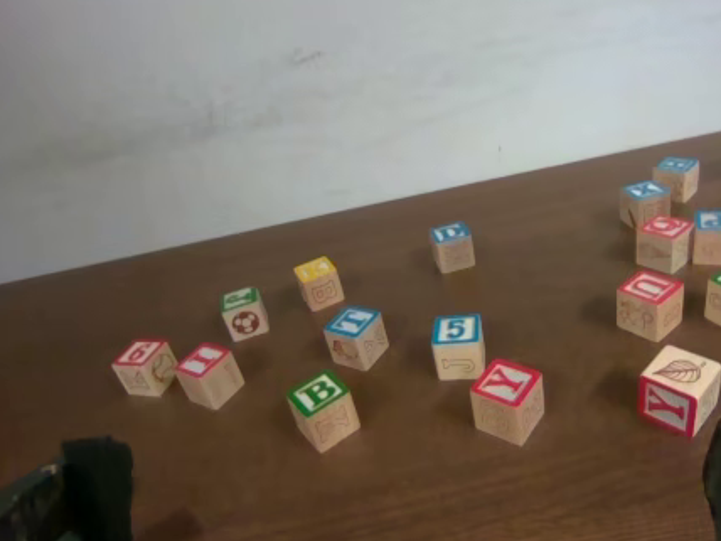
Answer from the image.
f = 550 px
* **the leaf drawing at (683, 369) distance from lens (centimeters):** 28.3
* **fingertip-to-leaf drawing at (683, 369) lateral offset (centimeters):** 14.7 right
